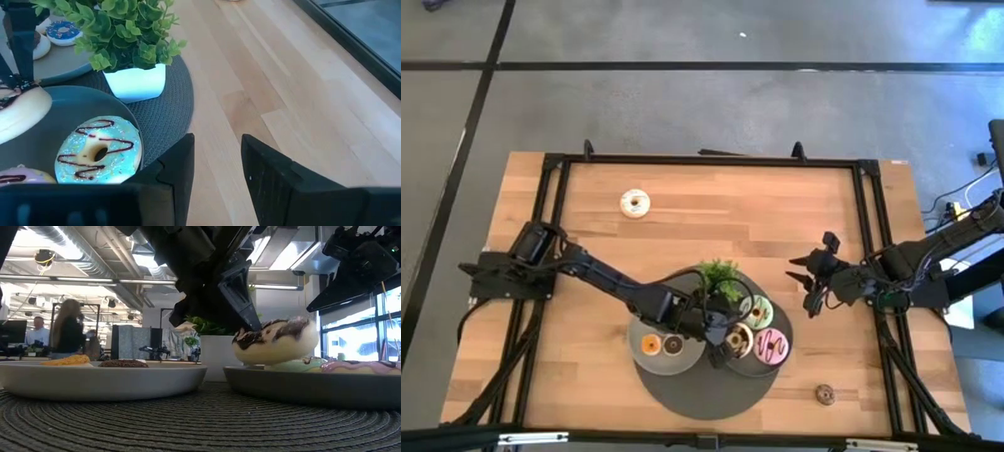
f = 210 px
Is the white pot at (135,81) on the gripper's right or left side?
left
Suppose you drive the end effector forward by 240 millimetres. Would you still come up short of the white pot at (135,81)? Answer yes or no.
No
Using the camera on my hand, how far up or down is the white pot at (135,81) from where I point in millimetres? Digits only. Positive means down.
-7
